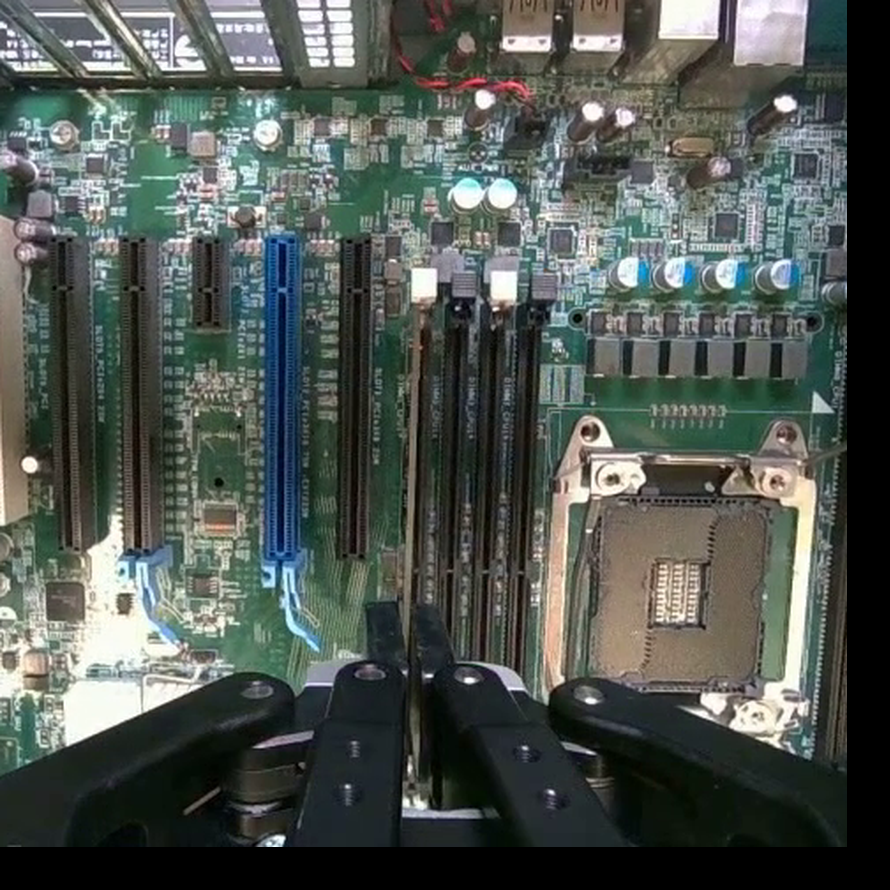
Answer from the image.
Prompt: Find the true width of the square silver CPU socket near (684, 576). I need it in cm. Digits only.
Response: 7.5

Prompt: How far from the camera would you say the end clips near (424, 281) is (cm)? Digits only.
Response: 18.0

